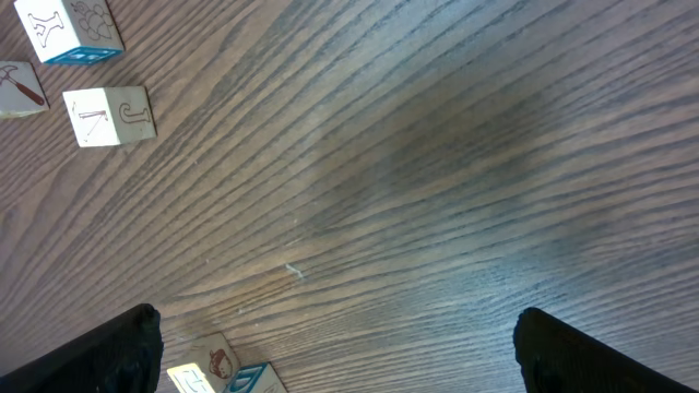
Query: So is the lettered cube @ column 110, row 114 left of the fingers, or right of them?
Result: Left.
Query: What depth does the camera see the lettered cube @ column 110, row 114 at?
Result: 18.8 centimetres.
